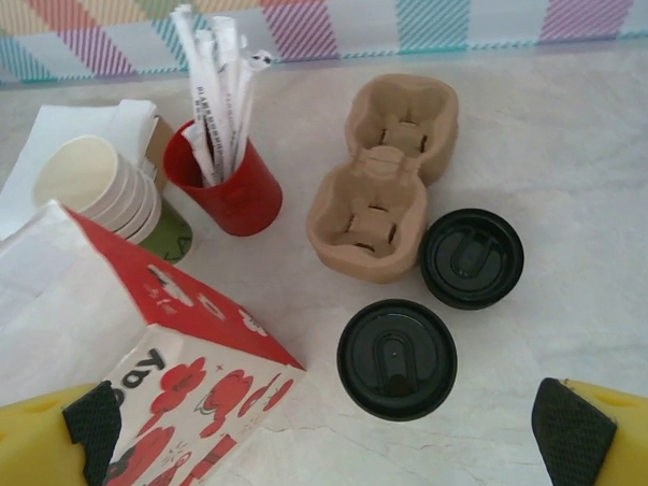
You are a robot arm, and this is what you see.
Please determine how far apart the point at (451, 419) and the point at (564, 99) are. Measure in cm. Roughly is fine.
That's roughly 38cm.
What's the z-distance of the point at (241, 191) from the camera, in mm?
The camera is 430mm from the point at (241, 191).
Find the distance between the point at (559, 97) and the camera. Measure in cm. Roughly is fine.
Roughly 49cm from the viewpoint.
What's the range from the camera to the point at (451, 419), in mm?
The depth is 389mm.
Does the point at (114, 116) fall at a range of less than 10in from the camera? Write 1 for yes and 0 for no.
0
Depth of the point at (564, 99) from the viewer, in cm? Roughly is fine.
It's roughly 49cm from the lens.
